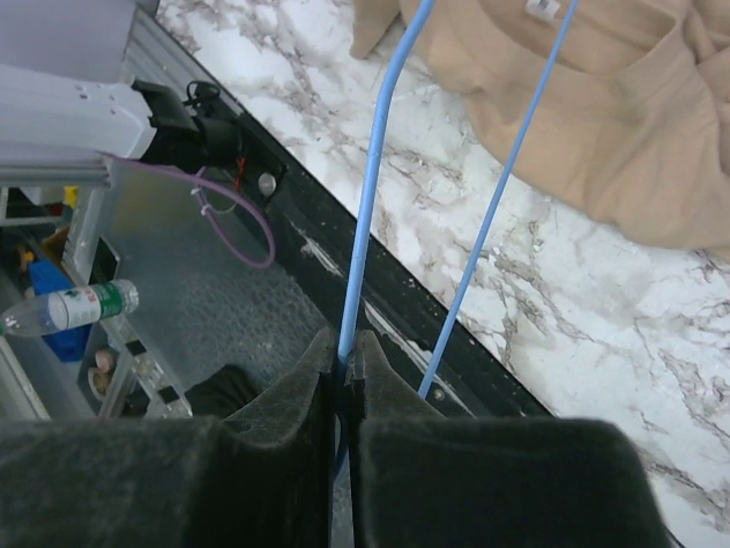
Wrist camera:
Tell me which of the point at column 543, row 231 and the point at column 98, row 63 sits nearer to the lens. Tell me briefly.
The point at column 543, row 231 sits closer.
Find the depth of the point at column 74, row 293. I need it in centimeters. Tell me briefly.
Somewhere near 76.0 centimeters.
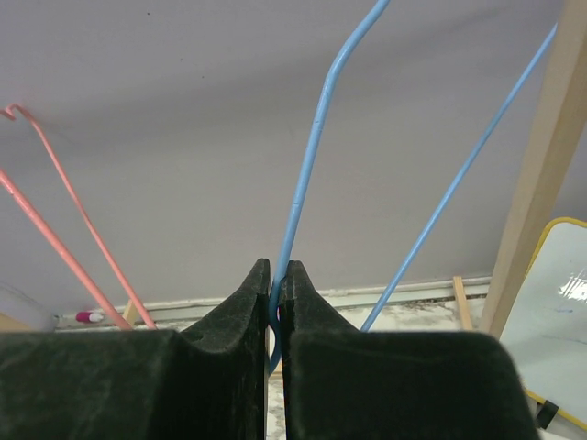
Tell me which of the point at column 389, row 276 and the point at column 38, row 32 sits nearer to the lens. Tell me briefly.
The point at column 38, row 32 sits closer.
Find the depth of the point at column 315, row 165. I need it in centimeters. Tell me briefly.
Somewhere near 40.1 centimeters.
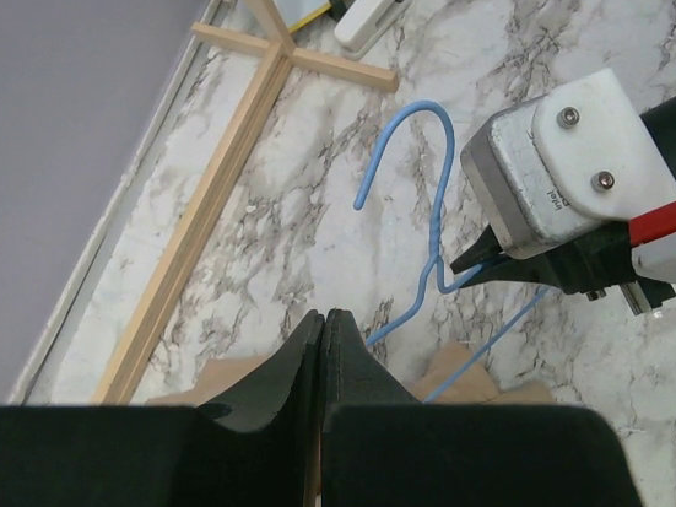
Tell me which of the point at column 664, row 43 and the point at column 178, row 104 sits nearer to the lens. Tell me briefly.
The point at column 664, row 43 sits closer.
Find the depth of the point at column 504, row 27. I need it in centimeters. Tell me briefly.
Somewhere near 51.3 centimeters.
